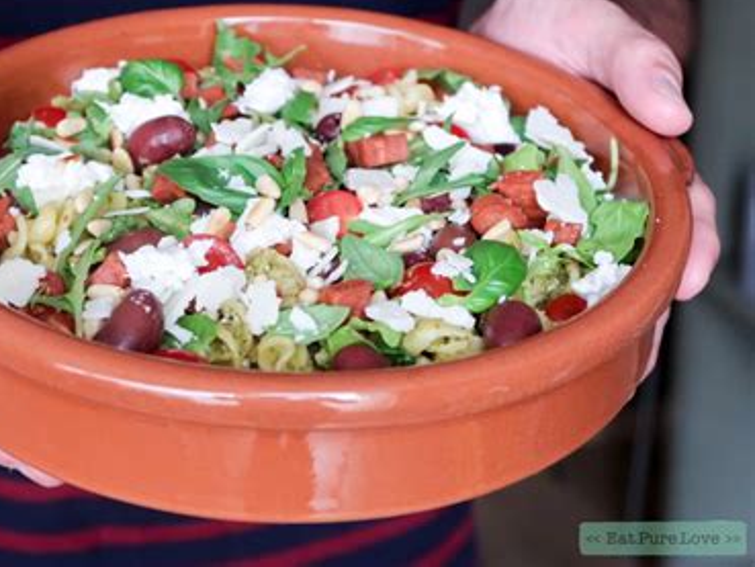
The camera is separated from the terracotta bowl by 0.769 m.
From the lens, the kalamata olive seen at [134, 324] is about 0.838 m away.
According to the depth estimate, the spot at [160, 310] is 0.857 m from the camera.
